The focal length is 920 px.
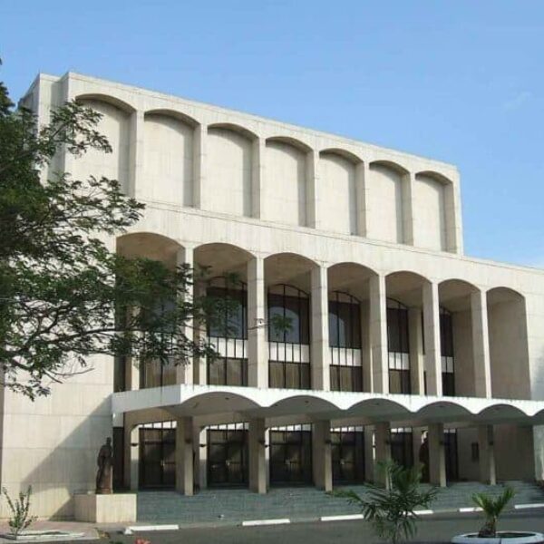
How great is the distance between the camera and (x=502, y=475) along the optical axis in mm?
44938

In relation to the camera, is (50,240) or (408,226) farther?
(408,226)

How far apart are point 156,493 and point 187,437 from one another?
2.52 metres

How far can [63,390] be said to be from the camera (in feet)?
105

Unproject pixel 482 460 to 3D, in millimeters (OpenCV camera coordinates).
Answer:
(9520, 8496, 41594)

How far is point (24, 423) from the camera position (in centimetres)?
3138

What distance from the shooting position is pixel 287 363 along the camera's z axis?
4241cm

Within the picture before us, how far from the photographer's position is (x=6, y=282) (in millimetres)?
15148

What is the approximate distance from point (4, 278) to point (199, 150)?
84.9ft

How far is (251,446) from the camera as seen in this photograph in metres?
35.3

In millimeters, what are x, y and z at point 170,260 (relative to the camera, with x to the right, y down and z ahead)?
(-4072, -456, 37094)

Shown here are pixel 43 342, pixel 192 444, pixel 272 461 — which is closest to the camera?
pixel 43 342

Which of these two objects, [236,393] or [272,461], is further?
[272,461]

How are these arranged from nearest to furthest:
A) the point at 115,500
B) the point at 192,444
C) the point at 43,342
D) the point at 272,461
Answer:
the point at 43,342 → the point at 115,500 → the point at 192,444 → the point at 272,461

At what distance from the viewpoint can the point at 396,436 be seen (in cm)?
4550

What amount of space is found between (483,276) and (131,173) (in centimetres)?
1778

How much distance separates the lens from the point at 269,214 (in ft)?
139

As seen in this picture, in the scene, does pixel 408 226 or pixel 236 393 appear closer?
pixel 236 393

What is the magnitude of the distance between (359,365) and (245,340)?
6556mm

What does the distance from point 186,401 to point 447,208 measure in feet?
78.7

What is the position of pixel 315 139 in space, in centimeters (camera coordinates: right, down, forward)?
(211, -638, 4425)

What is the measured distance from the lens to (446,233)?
48.7 metres

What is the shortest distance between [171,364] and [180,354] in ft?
65.0
